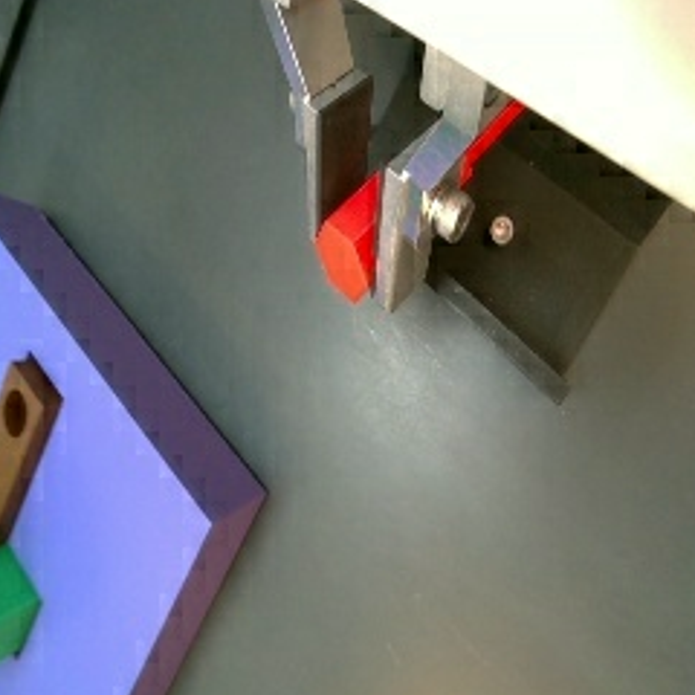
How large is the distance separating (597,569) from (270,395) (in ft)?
0.55

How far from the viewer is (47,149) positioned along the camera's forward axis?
31.3 centimetres

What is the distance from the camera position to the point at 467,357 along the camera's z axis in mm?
215

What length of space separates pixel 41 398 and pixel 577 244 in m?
0.26

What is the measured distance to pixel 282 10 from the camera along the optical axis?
0.12 metres

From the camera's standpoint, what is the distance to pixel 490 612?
0.21 meters

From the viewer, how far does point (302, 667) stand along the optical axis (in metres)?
0.24

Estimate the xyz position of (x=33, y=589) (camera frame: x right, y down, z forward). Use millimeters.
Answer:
(-168, 97, 236)

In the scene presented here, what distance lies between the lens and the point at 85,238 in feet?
0.98

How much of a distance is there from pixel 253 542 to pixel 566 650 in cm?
15.9

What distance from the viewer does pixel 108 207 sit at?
0.29 meters

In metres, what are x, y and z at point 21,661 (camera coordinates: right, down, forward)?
(-0.176, 0.128, 0.240)

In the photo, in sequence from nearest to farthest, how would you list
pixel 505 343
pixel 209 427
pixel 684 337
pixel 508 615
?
pixel 505 343
pixel 684 337
pixel 508 615
pixel 209 427

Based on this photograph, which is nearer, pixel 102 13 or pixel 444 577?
pixel 444 577

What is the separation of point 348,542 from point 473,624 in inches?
2.58

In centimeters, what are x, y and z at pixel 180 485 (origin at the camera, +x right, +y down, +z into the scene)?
(-7.6, 4.7, 20.5)

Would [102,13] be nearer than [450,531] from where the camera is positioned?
No

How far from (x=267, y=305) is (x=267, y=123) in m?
0.08

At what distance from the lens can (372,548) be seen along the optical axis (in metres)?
0.23

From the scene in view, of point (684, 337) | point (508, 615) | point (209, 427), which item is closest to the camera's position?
point (684, 337)

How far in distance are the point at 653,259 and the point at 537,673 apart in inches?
5.67

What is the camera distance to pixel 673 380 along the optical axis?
0.19 metres
